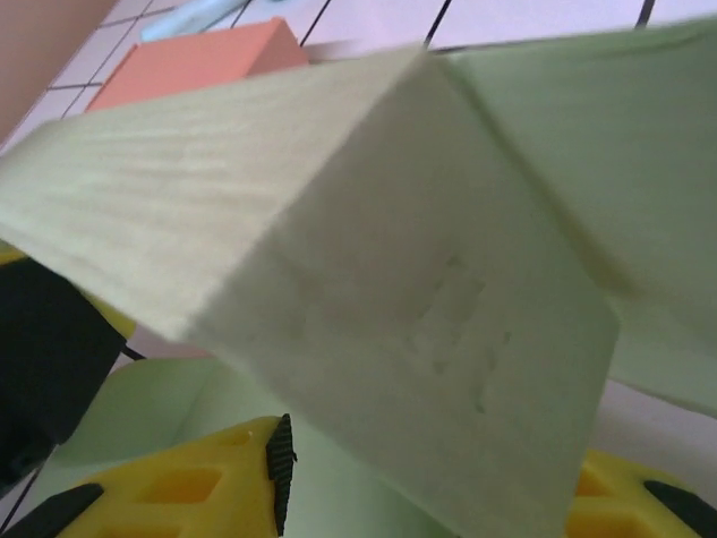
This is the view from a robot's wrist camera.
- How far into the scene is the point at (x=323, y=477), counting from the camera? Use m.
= 0.150
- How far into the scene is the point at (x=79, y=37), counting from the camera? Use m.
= 0.589
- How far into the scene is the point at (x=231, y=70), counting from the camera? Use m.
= 0.232
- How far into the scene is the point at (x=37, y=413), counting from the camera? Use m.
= 0.128
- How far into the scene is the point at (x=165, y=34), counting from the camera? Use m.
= 0.381
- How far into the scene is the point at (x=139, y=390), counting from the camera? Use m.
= 0.209
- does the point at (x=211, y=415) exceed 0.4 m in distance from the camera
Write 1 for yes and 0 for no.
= 0
